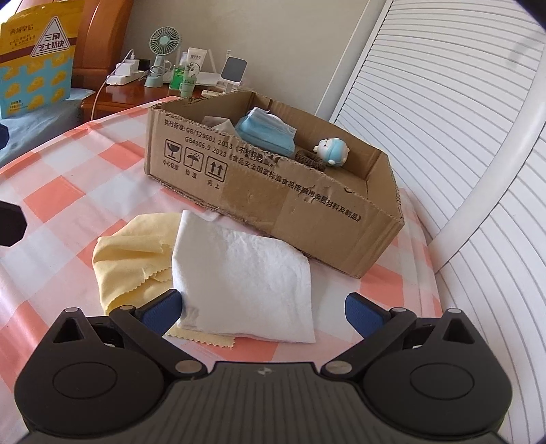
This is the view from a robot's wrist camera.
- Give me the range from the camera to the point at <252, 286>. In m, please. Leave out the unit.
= 0.185
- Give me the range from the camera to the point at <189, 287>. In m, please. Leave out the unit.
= 0.152
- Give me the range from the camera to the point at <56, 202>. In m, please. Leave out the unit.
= 0.183
